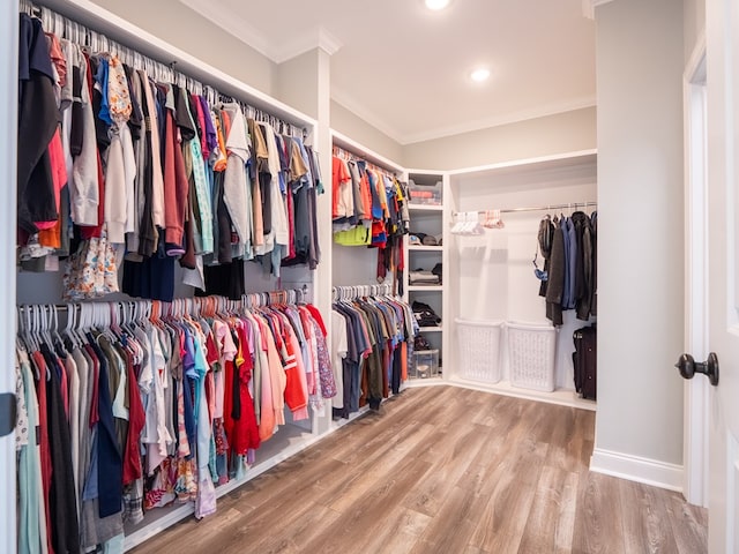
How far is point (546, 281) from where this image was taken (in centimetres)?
312

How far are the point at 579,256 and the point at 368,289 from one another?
177 cm

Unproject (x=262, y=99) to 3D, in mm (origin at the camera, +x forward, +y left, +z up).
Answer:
(2016, 609, 1010)

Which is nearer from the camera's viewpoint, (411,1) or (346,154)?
(411,1)

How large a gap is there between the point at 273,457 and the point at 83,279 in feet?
4.79

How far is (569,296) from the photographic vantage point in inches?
115

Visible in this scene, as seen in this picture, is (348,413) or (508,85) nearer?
(348,413)

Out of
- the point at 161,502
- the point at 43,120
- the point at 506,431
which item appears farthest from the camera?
the point at 506,431

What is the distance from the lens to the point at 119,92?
1302 millimetres

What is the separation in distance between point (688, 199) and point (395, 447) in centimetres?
214

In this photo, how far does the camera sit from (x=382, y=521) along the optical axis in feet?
5.40

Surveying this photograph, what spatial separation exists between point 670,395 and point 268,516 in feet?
7.05

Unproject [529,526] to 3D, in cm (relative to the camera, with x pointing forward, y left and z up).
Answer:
(160, -72, -113)

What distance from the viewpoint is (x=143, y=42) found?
1.50 m

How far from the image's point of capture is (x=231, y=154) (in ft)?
5.63

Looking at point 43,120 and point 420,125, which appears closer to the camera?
point 43,120

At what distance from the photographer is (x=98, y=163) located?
49.6 inches

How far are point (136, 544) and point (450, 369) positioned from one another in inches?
113

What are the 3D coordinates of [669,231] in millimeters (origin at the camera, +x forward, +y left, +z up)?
(1867, -1582, 241)

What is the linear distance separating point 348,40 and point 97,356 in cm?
251

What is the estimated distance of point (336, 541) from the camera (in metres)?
1.52

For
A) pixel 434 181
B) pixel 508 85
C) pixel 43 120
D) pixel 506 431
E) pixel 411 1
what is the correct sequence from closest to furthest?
pixel 43 120 → pixel 411 1 → pixel 506 431 → pixel 508 85 → pixel 434 181

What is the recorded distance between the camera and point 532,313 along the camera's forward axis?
3.52m
